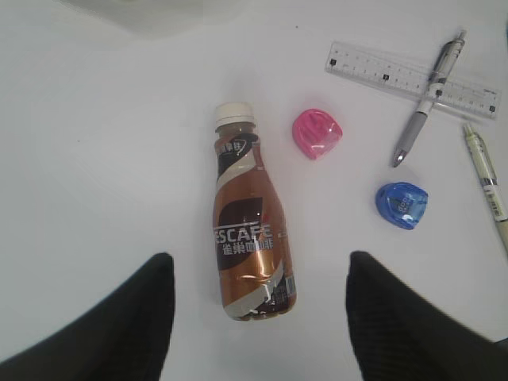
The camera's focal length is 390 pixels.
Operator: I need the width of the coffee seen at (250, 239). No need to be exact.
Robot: 2 inches
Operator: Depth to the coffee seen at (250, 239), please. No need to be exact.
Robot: 11 inches
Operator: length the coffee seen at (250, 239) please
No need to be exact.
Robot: 6 inches
